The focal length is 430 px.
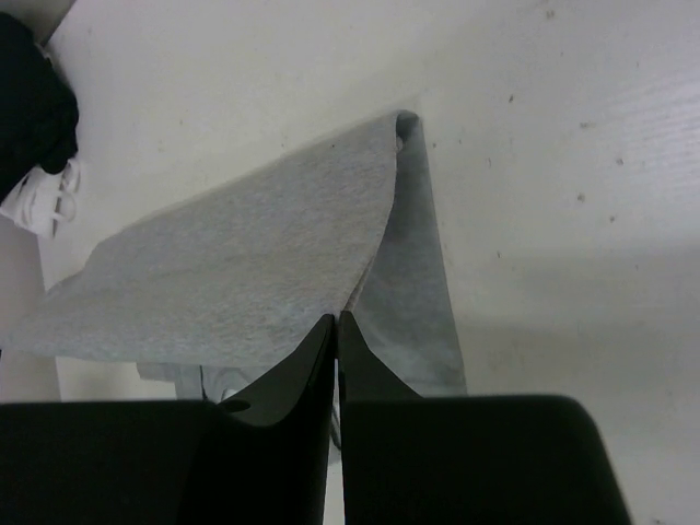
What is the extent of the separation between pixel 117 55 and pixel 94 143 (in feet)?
0.362

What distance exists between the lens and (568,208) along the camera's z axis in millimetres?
185

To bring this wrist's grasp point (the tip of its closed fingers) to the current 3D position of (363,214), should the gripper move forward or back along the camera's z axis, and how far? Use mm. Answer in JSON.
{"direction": "forward", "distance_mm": 85}

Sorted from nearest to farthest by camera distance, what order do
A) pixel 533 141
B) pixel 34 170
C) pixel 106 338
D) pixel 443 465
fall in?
pixel 443 465 → pixel 533 141 → pixel 106 338 → pixel 34 170

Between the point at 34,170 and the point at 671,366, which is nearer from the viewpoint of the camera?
the point at 671,366

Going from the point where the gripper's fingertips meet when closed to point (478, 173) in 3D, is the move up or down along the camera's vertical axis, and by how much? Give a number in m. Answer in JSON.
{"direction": "up", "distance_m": 0.064}

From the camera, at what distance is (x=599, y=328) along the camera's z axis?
0.595 ft

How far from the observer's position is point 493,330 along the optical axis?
0.694ft

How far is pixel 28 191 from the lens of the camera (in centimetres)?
56.6

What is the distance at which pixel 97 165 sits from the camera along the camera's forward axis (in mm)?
494

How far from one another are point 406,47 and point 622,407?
0.658 ft

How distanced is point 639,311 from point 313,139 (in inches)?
7.91

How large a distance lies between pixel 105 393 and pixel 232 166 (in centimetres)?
39.5

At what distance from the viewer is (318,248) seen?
0.794 ft

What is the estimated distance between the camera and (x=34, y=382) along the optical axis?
0.696 metres

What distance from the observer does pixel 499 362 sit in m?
0.211

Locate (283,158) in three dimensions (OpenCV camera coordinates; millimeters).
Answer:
(-47, -74, 294)

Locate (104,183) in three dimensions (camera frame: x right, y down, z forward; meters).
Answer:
(-0.283, -0.095, 0.487)

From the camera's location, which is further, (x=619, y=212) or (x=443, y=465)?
(x=619, y=212)

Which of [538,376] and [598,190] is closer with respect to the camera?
[598,190]

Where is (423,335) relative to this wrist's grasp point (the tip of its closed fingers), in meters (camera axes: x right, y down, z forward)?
(0.044, 0.018, 0.086)

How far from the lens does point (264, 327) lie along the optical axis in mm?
210

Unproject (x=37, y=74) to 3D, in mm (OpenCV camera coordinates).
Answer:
(-373, -227, 504)

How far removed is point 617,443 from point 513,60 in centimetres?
17.4

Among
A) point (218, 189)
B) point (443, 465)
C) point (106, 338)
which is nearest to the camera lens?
point (443, 465)

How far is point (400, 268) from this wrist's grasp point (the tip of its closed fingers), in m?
0.097

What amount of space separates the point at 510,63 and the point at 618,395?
0.153 m
